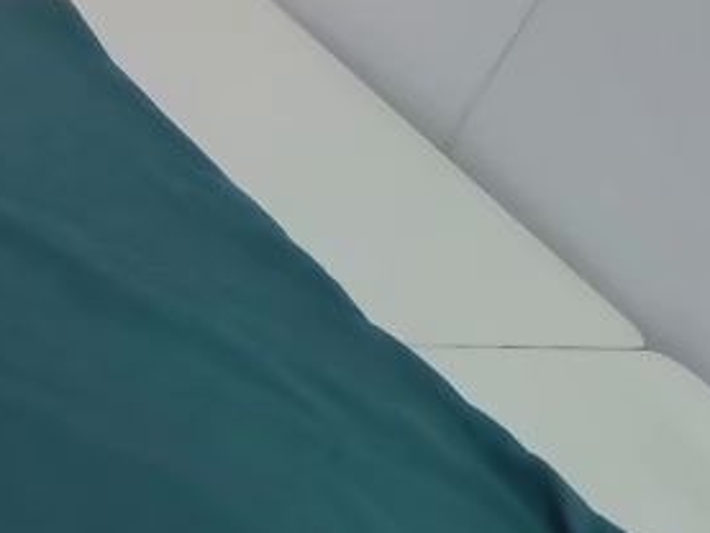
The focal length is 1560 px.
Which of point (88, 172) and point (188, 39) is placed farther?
point (188, 39)

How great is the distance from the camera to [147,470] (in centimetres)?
47.3

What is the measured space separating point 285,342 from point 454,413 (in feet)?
0.259

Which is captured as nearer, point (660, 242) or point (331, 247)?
point (331, 247)

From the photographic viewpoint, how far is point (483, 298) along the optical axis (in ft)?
2.638

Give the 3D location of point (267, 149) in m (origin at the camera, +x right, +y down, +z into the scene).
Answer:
(-0.045, -0.060, 0.818)

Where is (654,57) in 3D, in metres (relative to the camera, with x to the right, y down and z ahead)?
(0.175, -0.121, 0.919)

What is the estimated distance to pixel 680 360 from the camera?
90.9cm

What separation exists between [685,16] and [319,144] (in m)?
0.224

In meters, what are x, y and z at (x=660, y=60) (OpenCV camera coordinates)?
(0.177, -0.119, 0.917)

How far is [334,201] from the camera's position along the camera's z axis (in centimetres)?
80.7

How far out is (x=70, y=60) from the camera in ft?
2.484

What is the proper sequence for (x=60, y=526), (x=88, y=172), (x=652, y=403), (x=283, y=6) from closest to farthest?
(x=60, y=526) → (x=88, y=172) → (x=652, y=403) → (x=283, y=6)

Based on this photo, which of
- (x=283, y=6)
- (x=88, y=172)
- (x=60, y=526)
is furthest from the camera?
(x=283, y=6)

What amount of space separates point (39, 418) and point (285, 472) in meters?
0.091

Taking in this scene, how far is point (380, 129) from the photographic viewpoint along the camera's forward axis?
3.197 ft

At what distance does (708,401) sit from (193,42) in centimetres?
35.5

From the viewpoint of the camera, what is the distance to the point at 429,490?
564 mm

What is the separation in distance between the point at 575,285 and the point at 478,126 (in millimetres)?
137

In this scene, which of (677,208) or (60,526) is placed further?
(677,208)

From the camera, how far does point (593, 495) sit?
65.7 centimetres

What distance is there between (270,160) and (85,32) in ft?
0.362

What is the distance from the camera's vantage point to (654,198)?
36.18 inches
